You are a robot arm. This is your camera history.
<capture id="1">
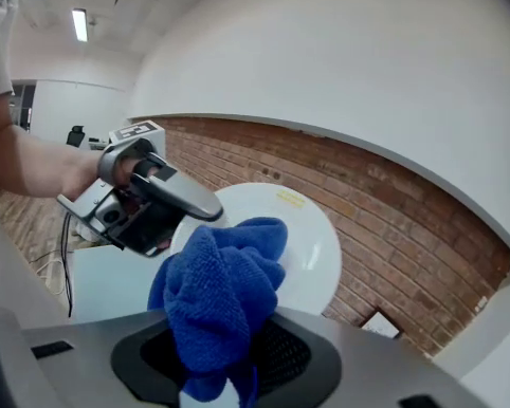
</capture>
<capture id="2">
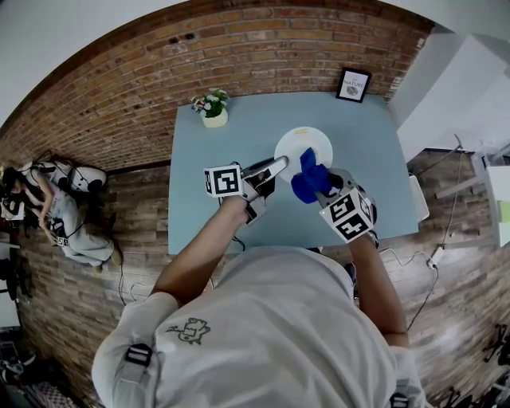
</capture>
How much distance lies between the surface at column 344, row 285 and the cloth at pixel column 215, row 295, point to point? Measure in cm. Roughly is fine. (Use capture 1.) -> about 71 cm
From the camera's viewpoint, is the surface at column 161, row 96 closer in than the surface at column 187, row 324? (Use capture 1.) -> no
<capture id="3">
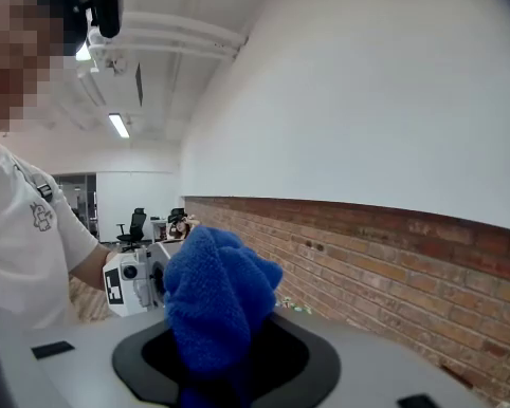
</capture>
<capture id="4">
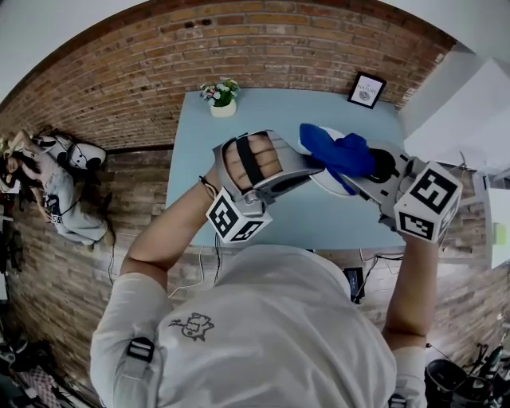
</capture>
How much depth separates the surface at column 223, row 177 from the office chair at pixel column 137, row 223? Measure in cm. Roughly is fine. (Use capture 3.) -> about 198 cm
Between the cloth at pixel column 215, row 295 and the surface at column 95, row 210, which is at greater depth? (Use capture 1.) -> the surface at column 95, row 210
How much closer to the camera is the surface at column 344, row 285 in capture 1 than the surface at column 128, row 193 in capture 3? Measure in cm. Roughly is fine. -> 312 cm
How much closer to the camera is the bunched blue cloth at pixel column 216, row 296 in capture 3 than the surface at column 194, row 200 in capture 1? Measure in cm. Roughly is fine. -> 8 cm
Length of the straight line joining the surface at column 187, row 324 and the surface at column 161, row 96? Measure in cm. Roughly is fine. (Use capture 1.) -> about 224 cm
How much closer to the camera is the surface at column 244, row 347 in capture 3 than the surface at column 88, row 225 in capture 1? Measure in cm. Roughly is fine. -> 5 cm
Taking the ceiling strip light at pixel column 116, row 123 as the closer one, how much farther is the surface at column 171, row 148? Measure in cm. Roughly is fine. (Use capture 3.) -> about 183 cm
